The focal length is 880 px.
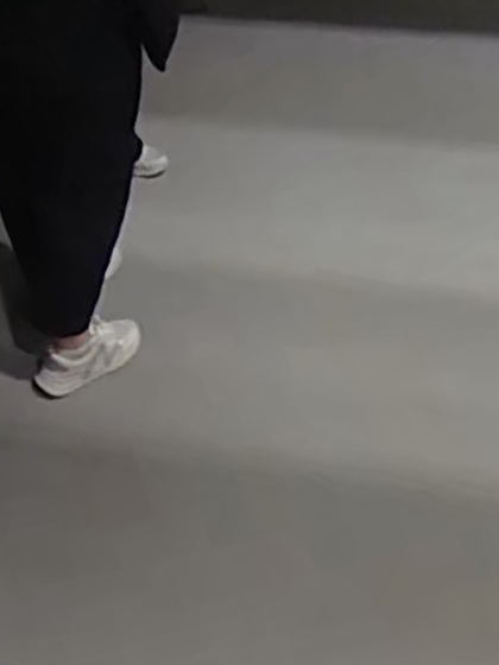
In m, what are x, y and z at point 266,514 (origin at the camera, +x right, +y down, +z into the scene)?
(0.030, 0.335, 1.623)

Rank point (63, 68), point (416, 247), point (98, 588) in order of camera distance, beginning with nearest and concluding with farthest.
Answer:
point (63, 68) < point (98, 588) < point (416, 247)

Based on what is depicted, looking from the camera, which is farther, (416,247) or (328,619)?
(416,247)

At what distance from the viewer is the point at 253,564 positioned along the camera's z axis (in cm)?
159.9

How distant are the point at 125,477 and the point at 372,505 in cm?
47.2

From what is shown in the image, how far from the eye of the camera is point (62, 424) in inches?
69.13

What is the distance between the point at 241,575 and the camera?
1.595 meters

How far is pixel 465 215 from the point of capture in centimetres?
226.1

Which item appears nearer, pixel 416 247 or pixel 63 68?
pixel 63 68

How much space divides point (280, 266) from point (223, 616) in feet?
3.458

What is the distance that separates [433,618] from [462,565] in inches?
4.34

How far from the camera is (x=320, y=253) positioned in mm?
2376

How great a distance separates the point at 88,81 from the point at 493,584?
1.089m

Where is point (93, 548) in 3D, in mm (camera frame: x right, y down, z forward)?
(-298, 413, 1656)

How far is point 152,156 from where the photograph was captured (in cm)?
232.5

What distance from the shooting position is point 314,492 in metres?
1.618

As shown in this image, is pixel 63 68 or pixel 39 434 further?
pixel 39 434

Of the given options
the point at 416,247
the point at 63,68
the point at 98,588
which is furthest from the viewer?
the point at 416,247

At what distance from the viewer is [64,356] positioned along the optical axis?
1778 mm

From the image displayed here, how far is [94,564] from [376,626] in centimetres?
52.5

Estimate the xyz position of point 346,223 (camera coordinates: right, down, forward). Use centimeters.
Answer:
(24.8, -28.2, 236.2)

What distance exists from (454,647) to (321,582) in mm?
246

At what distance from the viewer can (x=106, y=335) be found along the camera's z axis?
1.804m
